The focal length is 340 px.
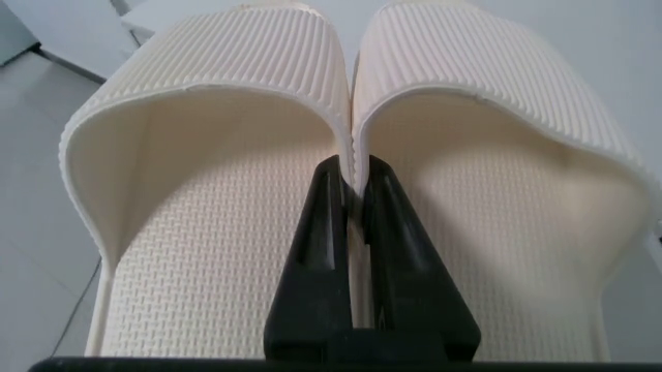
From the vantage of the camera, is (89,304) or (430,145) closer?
(430,145)

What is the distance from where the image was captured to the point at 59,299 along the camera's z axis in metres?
1.158

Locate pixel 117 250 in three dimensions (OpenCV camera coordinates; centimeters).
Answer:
(-11.4, 3.7, 18.2)

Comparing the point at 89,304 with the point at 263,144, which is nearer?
the point at 263,144

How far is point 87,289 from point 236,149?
51.20 inches

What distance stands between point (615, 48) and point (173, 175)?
49.9 cm

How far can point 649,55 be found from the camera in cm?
38.3

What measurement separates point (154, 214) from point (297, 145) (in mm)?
93

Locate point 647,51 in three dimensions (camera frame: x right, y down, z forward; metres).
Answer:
(0.368, -0.152, 0.381)

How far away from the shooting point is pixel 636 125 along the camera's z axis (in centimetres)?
43.1

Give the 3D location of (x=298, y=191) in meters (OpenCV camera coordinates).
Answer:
(-0.018, 0.005, 0.209)

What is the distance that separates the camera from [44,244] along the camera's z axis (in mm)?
1237

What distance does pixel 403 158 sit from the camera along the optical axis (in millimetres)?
197

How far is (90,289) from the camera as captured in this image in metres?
1.172

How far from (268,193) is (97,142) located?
9.2cm

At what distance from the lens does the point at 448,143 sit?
0.197 metres

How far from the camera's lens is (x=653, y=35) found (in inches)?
14.59

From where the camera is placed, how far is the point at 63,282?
1186 millimetres

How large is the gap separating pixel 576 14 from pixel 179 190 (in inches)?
18.53

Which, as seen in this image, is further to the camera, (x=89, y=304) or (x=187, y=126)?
(x=89, y=304)
